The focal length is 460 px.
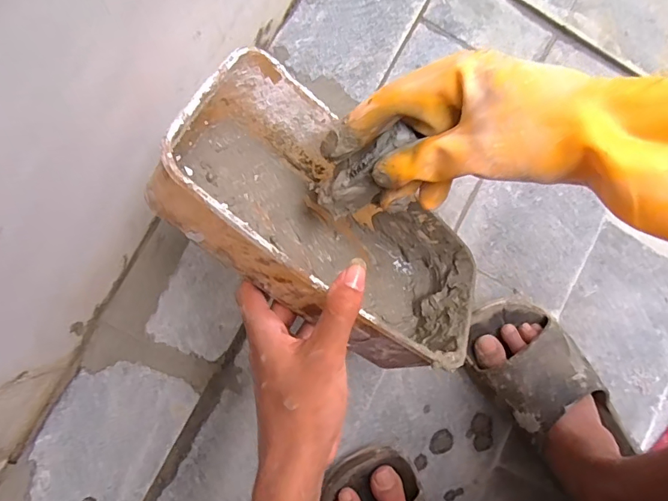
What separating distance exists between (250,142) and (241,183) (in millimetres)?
38

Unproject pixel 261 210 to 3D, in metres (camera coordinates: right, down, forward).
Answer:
(-0.054, -0.030, 0.342)

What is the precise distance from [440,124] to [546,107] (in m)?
0.058

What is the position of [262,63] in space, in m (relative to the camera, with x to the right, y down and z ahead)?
(-0.047, -0.122, 0.301)

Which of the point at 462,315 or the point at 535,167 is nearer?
the point at 535,167

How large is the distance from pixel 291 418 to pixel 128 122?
0.202m

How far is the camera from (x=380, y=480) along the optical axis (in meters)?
0.434

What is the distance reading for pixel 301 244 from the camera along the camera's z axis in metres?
0.358

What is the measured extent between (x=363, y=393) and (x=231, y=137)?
0.287 meters

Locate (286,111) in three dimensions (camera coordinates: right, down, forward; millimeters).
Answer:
(-34, -99, 329)

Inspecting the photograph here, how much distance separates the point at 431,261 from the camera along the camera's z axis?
0.409m

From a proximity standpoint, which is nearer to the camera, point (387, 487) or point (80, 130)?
point (80, 130)

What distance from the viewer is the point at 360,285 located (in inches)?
11.04

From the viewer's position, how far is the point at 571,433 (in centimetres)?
43.2

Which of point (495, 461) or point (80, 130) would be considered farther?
point (495, 461)

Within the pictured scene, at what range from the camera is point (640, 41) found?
538 mm

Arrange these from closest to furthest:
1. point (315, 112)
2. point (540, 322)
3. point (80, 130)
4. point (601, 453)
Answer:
1. point (80, 130)
2. point (315, 112)
3. point (601, 453)
4. point (540, 322)

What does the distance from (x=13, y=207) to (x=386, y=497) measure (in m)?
0.389

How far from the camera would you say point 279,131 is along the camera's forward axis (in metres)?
0.346

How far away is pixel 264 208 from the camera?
0.346m

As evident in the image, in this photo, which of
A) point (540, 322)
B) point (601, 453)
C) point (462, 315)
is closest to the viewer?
point (462, 315)

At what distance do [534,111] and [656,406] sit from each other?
458mm

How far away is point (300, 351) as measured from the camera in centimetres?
27.5
